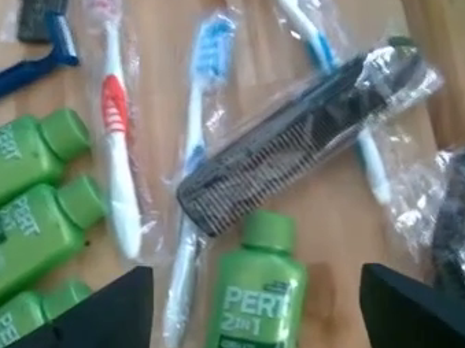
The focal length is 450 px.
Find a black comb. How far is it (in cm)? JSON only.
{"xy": [310, 122], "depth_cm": 19.8}
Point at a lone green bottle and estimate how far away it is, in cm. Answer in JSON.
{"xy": [248, 321], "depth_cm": 16.9}
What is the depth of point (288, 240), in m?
0.188
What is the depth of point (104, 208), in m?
0.212
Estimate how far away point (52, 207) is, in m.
0.202
